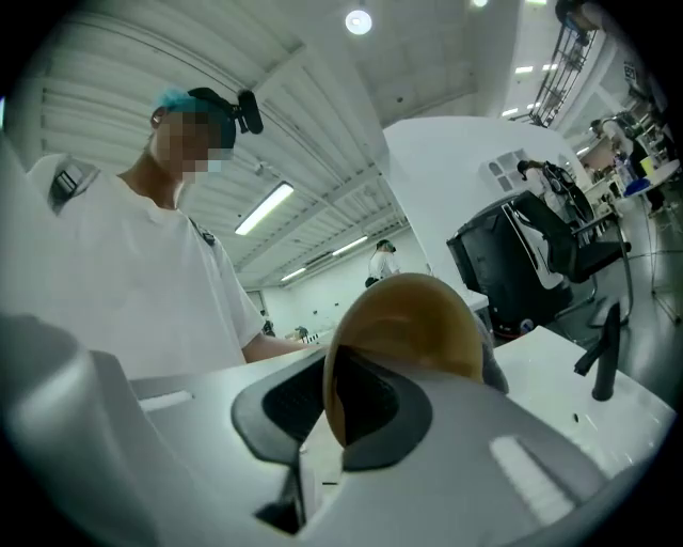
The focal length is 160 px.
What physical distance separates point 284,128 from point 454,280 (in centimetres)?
243.2

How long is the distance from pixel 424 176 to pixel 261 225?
3.050m

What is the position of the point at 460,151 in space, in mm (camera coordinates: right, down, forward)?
(2032, -1925, 1924)

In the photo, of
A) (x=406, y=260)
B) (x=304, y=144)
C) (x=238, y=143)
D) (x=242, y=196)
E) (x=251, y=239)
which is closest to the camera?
(x=238, y=143)

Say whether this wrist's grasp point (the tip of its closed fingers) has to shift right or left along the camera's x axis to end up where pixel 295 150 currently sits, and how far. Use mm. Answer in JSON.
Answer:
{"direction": "left", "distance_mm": 508}

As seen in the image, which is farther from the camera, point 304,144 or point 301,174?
point 301,174

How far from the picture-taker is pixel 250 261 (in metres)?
3.929

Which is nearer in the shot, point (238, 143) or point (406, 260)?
point (238, 143)

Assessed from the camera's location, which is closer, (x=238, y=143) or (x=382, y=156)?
(x=238, y=143)

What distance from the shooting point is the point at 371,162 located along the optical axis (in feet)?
7.673

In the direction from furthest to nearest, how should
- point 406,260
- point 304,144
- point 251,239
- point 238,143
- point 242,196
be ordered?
1. point 406,260
2. point 251,239
3. point 242,196
4. point 304,144
5. point 238,143

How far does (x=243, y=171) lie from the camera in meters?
1.713

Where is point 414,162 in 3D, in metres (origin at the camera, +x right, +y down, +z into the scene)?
(1.301, -1.763, 2.279)

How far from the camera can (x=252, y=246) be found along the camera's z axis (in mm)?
3564

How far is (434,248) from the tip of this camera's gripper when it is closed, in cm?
186.8

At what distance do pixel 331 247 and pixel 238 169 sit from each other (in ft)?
10.645

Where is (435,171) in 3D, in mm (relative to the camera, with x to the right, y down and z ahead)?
(1583, -1547, 2125)

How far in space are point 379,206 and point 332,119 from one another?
8.512ft

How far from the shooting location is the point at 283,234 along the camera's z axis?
10.877 feet

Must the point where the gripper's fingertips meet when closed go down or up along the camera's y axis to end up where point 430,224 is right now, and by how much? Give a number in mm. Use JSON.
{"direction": "up", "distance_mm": 537}

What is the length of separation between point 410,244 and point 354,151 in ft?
10.769

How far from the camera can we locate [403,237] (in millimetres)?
4584

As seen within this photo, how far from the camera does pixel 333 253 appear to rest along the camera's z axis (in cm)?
477.9

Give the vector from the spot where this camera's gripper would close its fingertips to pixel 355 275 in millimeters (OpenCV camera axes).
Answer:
(574, 153, 4704)

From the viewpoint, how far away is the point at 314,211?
2.935 m

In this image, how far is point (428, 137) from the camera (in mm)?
2177

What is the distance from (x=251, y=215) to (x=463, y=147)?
3.518 metres
